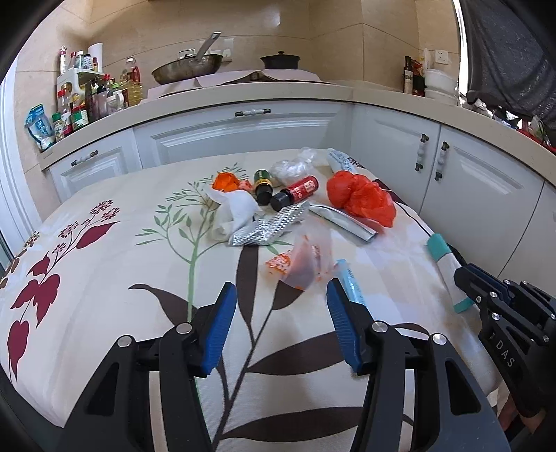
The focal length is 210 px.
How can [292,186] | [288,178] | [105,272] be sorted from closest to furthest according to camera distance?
1. [105,272]
2. [292,186]
3. [288,178]

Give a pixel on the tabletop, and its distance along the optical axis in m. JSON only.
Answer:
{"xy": [104, 278], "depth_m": 0.159}

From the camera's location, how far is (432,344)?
0.058m

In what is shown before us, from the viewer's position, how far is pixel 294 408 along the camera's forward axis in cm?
8.7

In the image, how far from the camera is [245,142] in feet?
2.164

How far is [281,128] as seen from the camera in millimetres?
676

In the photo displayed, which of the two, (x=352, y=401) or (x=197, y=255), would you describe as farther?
(x=197, y=255)

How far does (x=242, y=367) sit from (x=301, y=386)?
3.7 centimetres

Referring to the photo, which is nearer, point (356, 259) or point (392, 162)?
point (356, 259)

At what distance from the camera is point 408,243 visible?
0.194 m

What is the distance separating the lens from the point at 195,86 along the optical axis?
57.4cm

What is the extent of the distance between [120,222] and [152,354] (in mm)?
264

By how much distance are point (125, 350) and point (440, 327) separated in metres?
0.191

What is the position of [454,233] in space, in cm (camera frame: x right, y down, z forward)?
(50.5, 0.1, 46.8)

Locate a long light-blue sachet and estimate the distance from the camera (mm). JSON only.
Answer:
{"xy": [351, 284], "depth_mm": 140}

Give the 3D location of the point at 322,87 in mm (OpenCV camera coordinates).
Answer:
(145, -512, 611)

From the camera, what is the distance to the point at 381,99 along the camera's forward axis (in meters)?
0.553

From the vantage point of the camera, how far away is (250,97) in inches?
22.12

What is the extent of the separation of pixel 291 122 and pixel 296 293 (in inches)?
26.63
